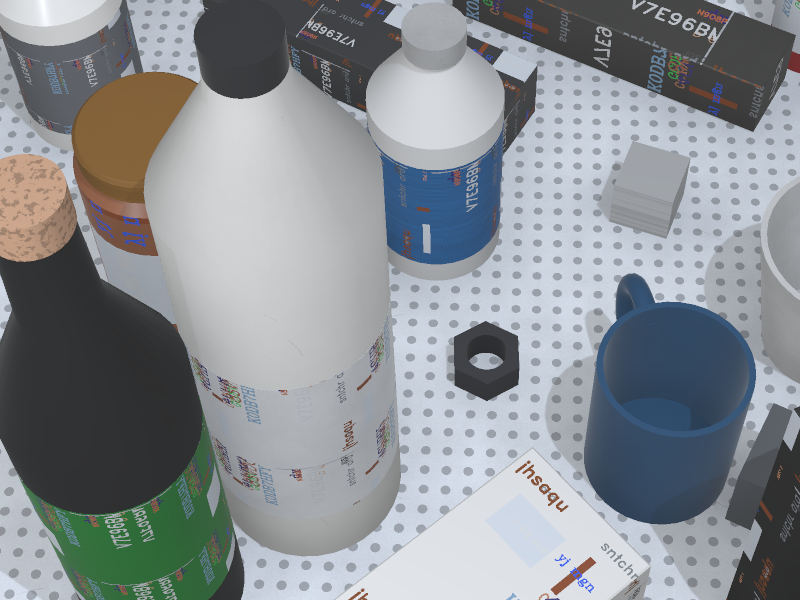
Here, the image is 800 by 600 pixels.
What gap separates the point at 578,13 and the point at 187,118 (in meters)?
0.395

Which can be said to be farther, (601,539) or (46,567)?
(46,567)

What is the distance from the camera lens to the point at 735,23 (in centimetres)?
88.7

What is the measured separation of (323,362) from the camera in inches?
24.39

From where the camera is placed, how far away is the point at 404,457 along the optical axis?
2.577 ft

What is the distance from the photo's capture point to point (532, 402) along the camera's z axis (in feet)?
2.627

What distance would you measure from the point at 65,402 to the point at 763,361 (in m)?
0.391

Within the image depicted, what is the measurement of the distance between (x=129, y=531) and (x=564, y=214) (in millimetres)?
339

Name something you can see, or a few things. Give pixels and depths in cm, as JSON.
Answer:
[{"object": "bottle", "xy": [104, 413], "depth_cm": 56.6}]

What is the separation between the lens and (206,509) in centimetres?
65.5

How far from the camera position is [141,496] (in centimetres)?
60.4

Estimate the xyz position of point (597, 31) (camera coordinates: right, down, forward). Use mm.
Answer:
(110, -150, 896)

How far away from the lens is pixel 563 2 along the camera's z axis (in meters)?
0.900

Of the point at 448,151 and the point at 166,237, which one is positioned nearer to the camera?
the point at 166,237

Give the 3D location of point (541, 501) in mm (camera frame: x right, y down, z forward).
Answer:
(61, 87, 693)

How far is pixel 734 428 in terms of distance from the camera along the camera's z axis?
2.311 ft

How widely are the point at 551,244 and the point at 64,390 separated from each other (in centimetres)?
36.1

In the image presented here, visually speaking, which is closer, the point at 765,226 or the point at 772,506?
the point at 772,506
